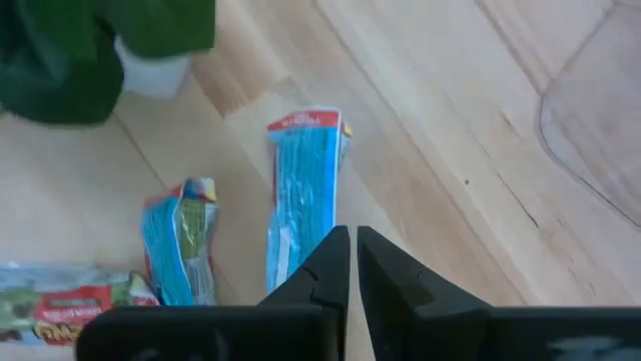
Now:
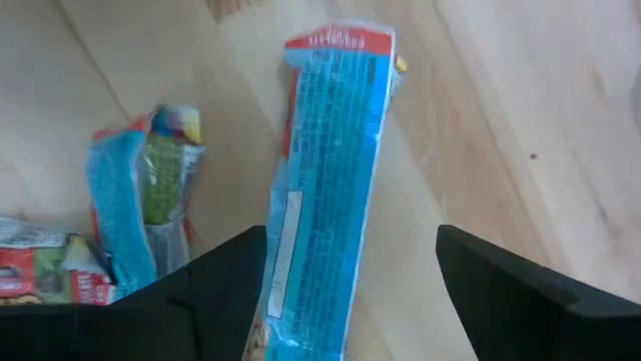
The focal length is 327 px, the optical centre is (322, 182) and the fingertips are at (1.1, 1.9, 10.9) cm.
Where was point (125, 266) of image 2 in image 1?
[170, 291]
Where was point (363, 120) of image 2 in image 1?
[322, 173]
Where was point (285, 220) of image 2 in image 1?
[280, 248]
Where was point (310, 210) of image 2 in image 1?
[297, 240]
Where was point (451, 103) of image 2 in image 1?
[396, 153]
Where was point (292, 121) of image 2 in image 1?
[276, 180]
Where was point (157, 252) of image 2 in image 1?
[191, 278]
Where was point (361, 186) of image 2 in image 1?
[327, 218]
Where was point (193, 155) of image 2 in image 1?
[211, 209]
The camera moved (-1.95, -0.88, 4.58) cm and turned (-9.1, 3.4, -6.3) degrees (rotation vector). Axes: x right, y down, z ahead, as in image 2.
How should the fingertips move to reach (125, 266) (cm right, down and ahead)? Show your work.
Match in image 1: (170, 291)
Lens distortion: small
Without the rotation = (170, 291) rotated by (9.1, -3.4, 6.3) degrees = (143, 220)
Parallax in y = 220 - 266 = -46 px
Pixels from centre = 220 - 182 = 38 px
Depth = (focal length * move down - pixels from centre * move ahead) / parallax = (327 * (-0.88) - 38 * 4.58) / (-46) = (-287.76 - 174.04) / (-46) = -461.8 / (-46) = 10.0 cm
Right of the camera = (x - centre x) * depth / focal length = (125 - 322) * 10.0 / 327 = -6.0 cm
Down from the camera = (y - centre y) * depth / focal length = (266 - 182) * 10.0 / 327 = 2.6 cm
Offset = (right, down, depth) - fingertips = (-6.0, 2.6, 10.0) - (1.1, 1.9, 10.9) = (-7.1, 0.7, -0.9) cm
Is that point where the fingertips would close? no
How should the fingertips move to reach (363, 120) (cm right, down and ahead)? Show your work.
Match in image 1: (322, 173)
Lens distortion: small
Without the rotation = (322, 173) rotated by (9.1, -3.4, 6.3) degrees = (306, 119)
Parallax in x = 306 - 363 = -57 px
Pixels from centre = 306 - 322 = -16 px
Depth = (focal length * move right - pixels from centre * move ahead) / parallax = (327 * (-1.95) - (-16) * 4.58) / (-57) = (-637.65 - (-73.28)) / (-57) = -564.37 / (-57) = 9.9 cm
Right of the camera = (x - centre x) * depth / focal length = (363 - 322) * 9.9 / 327 = 1.2 cm
Down from the camera = (y - centre y) * depth / focal length = (120 - 182) * 9.9 / 327 = -1.9 cm
Offset = (right, down, depth) - fingertips = (1.2, -1.9, 9.9) - (1.1, 1.9, 10.9) = (0.1, -3.8, -1.0) cm
Is that point where the fingertips would close? no
